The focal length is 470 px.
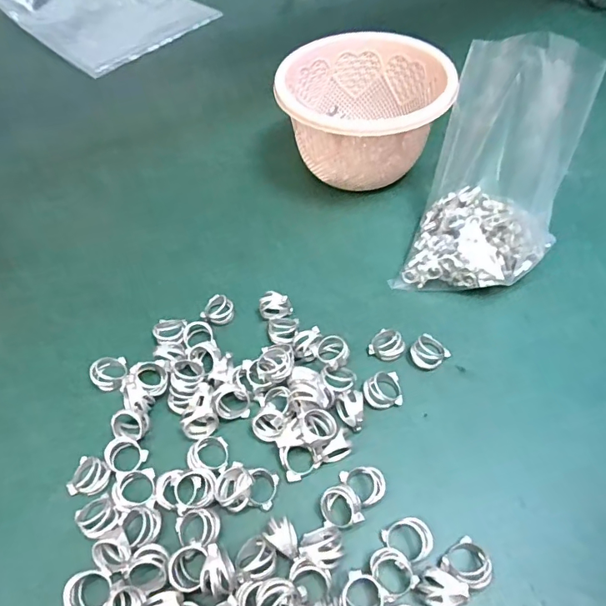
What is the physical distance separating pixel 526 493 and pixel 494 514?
0.080 ft

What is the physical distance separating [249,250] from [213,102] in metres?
0.245

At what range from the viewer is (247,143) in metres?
0.499

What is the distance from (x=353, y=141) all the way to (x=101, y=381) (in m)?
0.265

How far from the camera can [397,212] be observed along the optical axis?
0.425 m

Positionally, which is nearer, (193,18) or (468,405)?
(468,405)

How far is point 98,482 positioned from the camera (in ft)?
0.929

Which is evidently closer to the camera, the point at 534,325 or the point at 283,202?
the point at 534,325

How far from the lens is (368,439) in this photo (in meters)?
0.299

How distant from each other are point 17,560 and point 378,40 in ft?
1.608

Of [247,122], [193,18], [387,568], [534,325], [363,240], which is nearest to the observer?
[387,568]

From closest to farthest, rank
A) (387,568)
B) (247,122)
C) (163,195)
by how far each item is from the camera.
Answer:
(387,568) → (163,195) → (247,122)

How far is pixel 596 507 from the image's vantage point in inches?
10.90

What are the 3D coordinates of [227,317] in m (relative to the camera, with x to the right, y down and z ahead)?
(-0.058, 0.011, 0.359)

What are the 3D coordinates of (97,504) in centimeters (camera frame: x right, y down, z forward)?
(-12.6, 12.4, 27.8)

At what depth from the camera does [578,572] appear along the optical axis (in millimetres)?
253

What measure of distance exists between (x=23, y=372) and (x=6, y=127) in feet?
1.153

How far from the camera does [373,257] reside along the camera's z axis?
0.398m

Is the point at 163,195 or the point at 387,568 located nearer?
the point at 387,568

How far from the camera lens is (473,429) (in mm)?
305

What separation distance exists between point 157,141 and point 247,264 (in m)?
0.211

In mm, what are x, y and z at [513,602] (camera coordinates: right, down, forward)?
(111, 158, 245)

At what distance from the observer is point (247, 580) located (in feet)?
0.794
